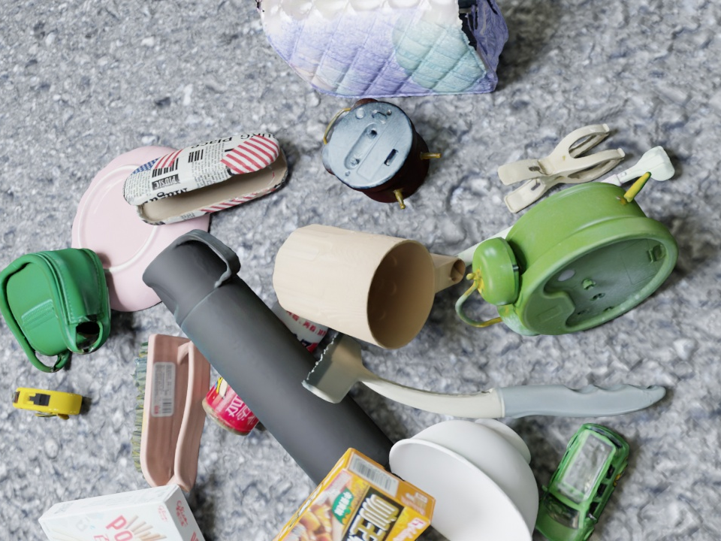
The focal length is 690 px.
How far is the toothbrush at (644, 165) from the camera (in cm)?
55.6
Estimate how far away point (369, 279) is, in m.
0.52
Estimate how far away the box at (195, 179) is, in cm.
68.3
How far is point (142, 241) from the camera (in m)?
0.74
